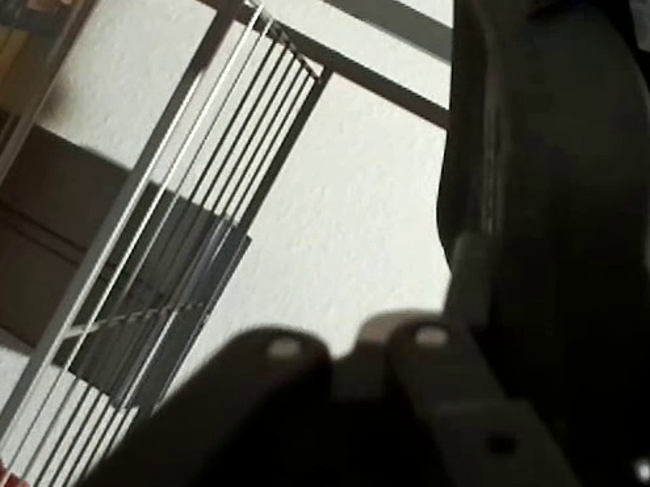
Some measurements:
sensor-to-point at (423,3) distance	45 inches
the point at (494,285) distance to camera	6 inches
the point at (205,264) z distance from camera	40 inches
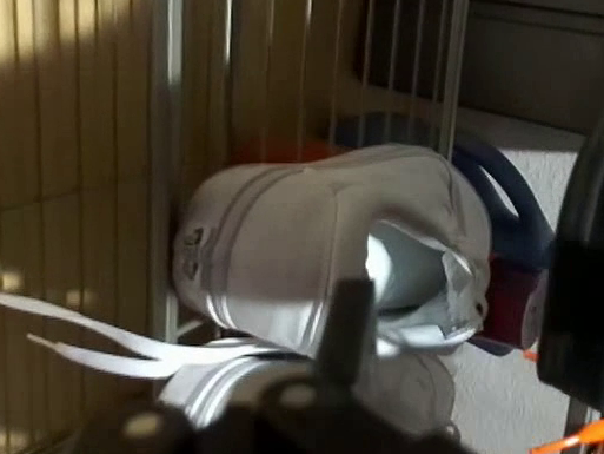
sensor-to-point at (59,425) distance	27 inches
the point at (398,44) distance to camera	35 inches
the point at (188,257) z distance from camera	15 inches
